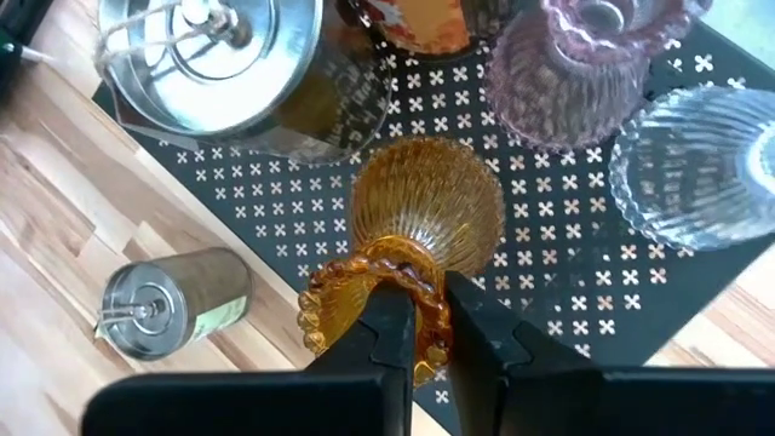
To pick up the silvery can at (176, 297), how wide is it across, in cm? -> Approximately 6.7 cm
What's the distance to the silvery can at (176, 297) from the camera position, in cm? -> Approximately 28.4 cm
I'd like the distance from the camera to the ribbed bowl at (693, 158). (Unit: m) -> Approximately 0.143 m
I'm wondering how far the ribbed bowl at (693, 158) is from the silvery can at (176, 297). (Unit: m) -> Approximately 0.313 m
